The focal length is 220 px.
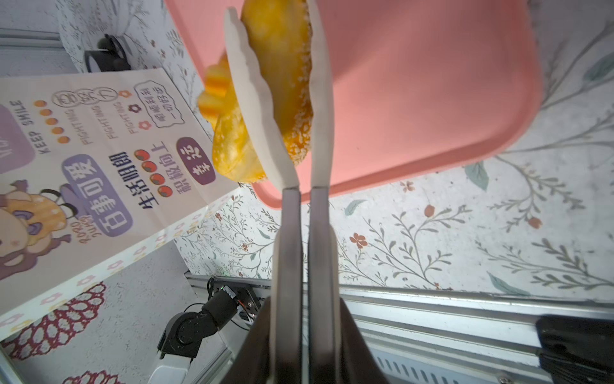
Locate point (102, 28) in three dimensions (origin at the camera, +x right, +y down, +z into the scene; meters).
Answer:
(-0.384, -0.280, 0.406)

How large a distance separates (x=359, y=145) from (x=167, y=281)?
0.76m

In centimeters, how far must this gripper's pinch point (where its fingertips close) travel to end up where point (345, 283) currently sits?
19.5

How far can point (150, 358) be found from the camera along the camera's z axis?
613 millimetres

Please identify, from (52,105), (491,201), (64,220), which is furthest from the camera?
(52,105)

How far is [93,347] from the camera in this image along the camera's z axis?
21.40 inches

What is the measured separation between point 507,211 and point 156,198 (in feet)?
1.10

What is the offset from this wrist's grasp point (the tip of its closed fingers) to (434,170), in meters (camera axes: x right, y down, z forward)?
(0.092, -0.061, 0.057)

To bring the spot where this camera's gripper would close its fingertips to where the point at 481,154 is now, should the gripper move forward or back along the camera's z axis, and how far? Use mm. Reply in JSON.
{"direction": "forward", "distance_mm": 40}

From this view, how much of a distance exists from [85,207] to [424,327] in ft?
1.22

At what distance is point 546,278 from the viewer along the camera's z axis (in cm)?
14.9

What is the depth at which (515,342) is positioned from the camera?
178 millimetres

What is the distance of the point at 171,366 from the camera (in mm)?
379

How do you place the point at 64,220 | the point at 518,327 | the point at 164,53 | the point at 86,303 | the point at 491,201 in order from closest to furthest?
the point at 491,201, the point at 518,327, the point at 64,220, the point at 164,53, the point at 86,303

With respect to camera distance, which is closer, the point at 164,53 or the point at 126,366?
the point at 164,53

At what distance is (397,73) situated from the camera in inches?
6.00

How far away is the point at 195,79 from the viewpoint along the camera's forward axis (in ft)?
0.97

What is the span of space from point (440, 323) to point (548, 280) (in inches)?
3.84

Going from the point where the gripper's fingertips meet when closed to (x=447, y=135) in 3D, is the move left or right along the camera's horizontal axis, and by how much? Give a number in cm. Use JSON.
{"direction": "right", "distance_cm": 10.0}

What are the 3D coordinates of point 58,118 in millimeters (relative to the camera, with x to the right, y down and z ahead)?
(-270, -69, 233)

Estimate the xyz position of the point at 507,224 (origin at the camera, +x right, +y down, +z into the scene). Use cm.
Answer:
(14.3, 2.5, 15.1)

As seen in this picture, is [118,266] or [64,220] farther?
[118,266]

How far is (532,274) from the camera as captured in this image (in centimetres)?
15.3

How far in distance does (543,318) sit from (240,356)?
0.732ft

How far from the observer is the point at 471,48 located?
0.13 meters

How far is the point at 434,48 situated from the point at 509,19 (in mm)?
35

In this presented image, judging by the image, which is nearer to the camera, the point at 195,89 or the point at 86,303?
the point at 195,89
